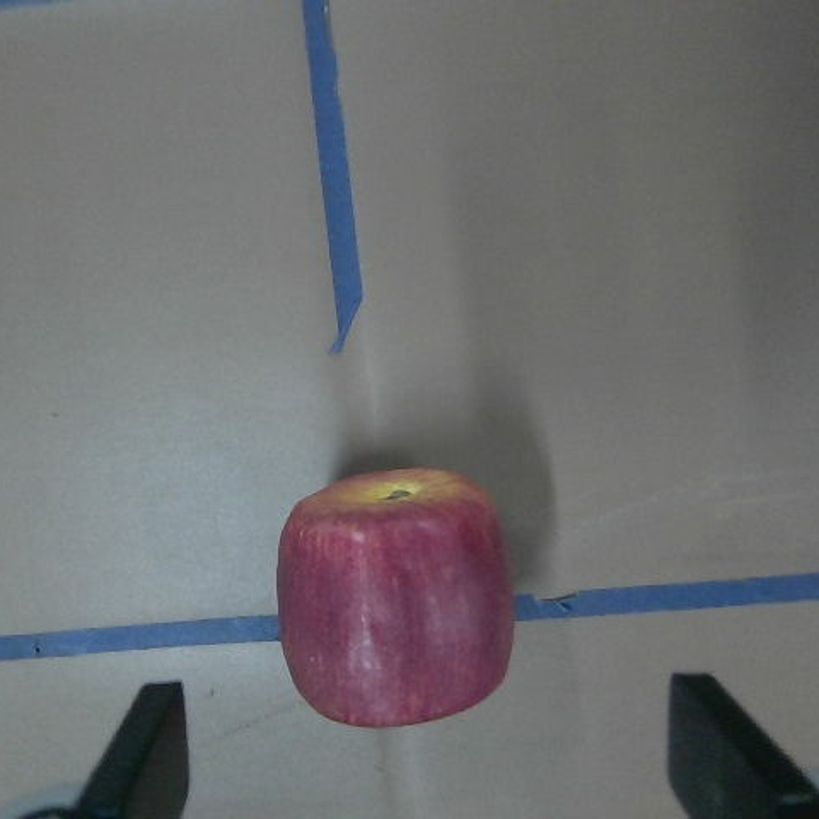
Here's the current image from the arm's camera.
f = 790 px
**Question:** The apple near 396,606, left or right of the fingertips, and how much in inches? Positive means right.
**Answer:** -0.1

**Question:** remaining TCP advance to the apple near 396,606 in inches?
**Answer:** 2.7

